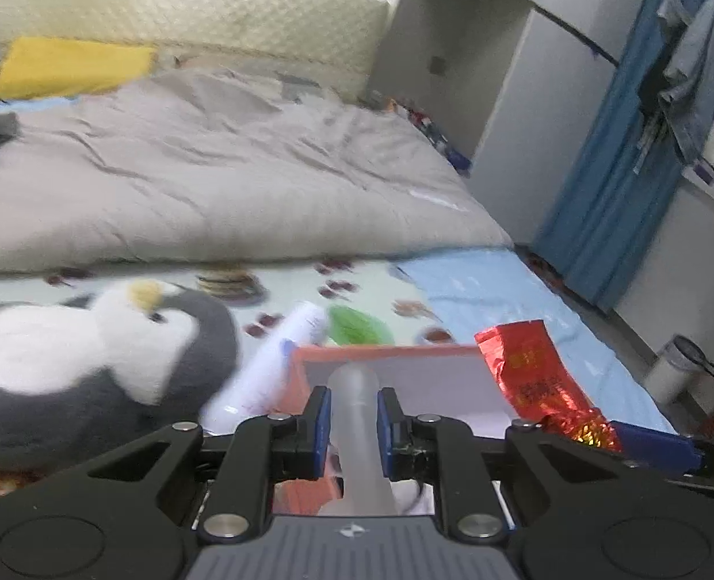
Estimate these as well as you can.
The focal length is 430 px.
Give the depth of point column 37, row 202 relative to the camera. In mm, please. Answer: Approximately 500 millimetres.
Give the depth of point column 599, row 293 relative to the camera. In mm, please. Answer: Approximately 2101 millimetres.
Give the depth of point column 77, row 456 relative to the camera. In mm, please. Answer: Approximately 289 millimetres.
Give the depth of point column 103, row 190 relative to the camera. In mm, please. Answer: Approximately 571 millimetres.
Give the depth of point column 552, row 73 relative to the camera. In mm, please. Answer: Approximately 1681 millimetres.
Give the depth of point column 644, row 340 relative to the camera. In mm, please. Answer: Approximately 1975 millimetres.
